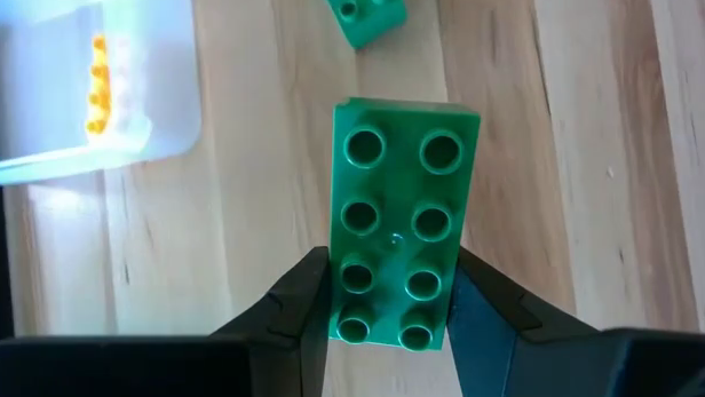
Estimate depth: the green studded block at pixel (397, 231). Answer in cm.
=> 8.7 cm from the camera.
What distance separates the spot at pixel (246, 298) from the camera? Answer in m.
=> Somewhere near 0.210 m.
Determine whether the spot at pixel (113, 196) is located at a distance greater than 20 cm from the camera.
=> Yes.
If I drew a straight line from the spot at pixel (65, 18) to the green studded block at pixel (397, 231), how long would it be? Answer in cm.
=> Just about 29.2 cm.
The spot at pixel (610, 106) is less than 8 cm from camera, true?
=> No.
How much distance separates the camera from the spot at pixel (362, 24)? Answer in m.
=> That's 0.175 m.
